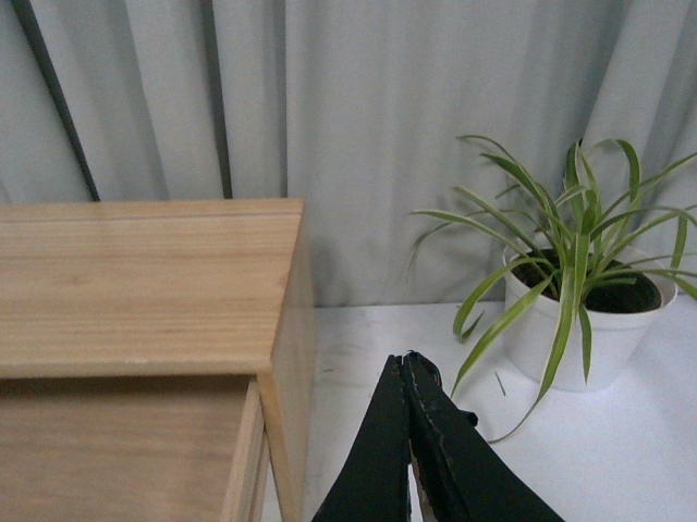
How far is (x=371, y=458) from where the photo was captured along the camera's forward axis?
0.068m

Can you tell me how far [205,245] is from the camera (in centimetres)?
39.3

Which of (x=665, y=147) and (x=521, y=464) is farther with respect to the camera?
(x=665, y=147)

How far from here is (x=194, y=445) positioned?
0.305m

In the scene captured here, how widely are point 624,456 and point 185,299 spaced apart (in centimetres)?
45.3

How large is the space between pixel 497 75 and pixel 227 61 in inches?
11.33

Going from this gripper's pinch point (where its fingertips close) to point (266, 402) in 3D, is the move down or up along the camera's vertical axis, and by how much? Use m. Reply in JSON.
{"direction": "down", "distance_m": 0.066}

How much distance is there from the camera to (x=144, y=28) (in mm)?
416

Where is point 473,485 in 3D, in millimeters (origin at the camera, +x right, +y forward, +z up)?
(18, 63, -32)

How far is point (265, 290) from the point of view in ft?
1.071

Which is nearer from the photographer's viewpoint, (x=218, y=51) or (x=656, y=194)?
(x=218, y=51)

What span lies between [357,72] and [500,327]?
0.307 meters

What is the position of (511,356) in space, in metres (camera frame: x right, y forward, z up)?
(0.205, 0.548, -0.114)

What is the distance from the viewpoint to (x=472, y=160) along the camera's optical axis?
52.5 centimetres

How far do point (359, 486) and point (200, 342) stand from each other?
23.4 centimetres

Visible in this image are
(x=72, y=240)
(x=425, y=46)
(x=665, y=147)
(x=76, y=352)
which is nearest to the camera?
(x=76, y=352)

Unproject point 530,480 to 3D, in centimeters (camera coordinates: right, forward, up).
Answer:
(17.7, 41.8, -20.9)

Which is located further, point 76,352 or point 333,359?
point 333,359

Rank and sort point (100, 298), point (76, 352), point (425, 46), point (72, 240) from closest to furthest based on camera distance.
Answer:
point (76, 352), point (100, 298), point (72, 240), point (425, 46)

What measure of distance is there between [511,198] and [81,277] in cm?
48.3

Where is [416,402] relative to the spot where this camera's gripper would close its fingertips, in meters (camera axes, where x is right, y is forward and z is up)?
(0.005, -0.019, -0.003)

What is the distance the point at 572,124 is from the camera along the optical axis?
0.510m

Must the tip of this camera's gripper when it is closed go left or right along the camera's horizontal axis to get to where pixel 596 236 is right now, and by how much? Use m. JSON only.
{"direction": "right", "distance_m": 0.249}

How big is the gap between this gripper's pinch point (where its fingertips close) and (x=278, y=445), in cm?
23.3

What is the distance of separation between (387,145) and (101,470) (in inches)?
16.35

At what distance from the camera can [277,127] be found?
0.491 meters

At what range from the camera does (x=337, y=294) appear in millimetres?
641
